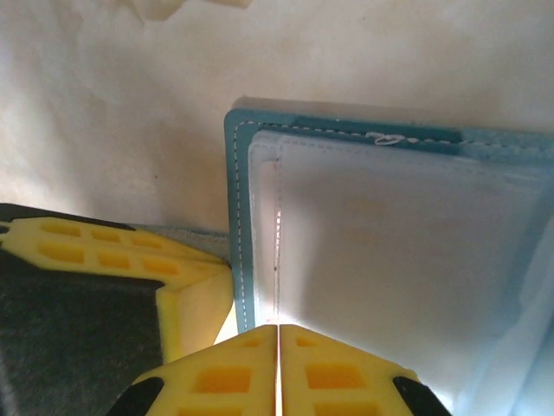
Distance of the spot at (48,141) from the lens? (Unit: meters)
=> 0.141 meters.
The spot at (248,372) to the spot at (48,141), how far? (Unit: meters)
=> 0.132 meters.
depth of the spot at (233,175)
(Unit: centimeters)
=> 9.8 centimeters.
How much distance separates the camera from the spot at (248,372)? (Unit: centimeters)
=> 6.7 centimeters.
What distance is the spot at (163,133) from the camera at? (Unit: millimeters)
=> 109 millimeters.
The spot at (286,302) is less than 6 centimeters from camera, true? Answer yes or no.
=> No.
